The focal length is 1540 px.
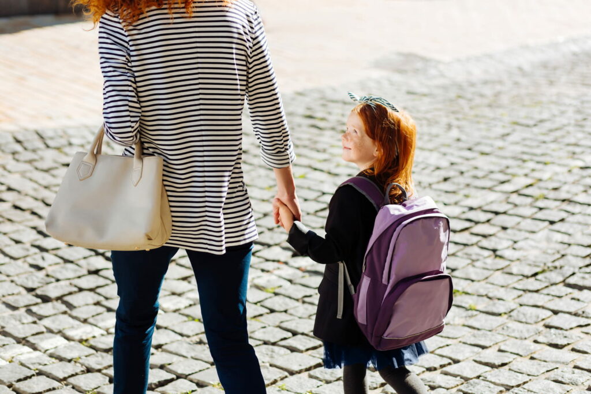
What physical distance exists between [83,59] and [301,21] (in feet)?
24.8

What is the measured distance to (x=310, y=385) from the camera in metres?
6.99

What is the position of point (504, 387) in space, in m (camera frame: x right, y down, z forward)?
(0.93, 0.85, 6.88)

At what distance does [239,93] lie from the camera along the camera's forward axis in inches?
189

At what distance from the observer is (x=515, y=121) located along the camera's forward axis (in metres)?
16.2

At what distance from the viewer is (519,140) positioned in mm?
14844

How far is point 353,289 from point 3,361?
2546 mm

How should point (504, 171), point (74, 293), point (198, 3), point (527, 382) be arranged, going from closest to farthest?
point (198, 3)
point (527, 382)
point (74, 293)
point (504, 171)

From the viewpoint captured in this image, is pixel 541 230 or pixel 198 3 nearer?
pixel 198 3

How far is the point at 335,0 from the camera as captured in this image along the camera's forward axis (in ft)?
100

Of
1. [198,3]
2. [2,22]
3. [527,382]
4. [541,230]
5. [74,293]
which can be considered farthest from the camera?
[2,22]

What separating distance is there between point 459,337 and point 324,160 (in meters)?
5.84

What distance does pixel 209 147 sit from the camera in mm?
4742

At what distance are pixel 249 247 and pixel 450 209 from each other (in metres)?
6.55

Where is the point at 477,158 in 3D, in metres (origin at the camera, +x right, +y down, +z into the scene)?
(1.63, -0.35, 13.84)

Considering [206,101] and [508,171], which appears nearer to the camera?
[206,101]

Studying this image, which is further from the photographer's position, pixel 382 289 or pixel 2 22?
pixel 2 22

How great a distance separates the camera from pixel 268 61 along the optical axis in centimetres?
499

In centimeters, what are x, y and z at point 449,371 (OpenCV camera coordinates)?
(73, 82, 725)

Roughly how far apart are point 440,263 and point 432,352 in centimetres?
261

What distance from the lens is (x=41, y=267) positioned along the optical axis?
30.9ft

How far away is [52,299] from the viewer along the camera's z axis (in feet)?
28.4

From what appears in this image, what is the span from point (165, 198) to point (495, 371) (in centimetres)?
291
